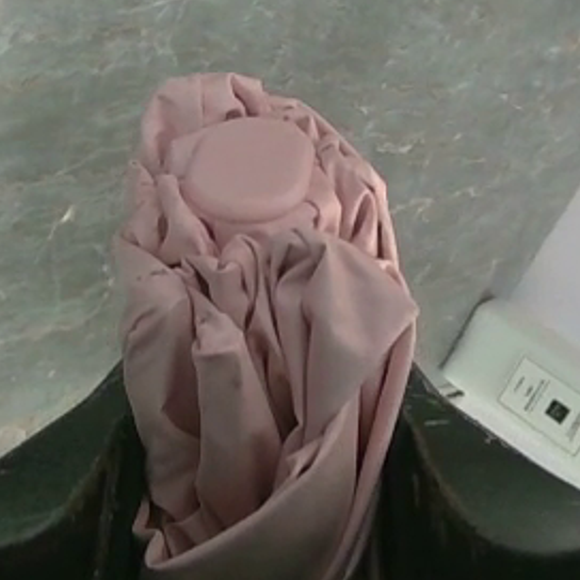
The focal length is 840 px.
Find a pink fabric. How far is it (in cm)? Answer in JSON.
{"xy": [271, 323], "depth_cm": 9.8}
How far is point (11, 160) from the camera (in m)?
0.222
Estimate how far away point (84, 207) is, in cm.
25.4
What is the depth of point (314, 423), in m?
0.092
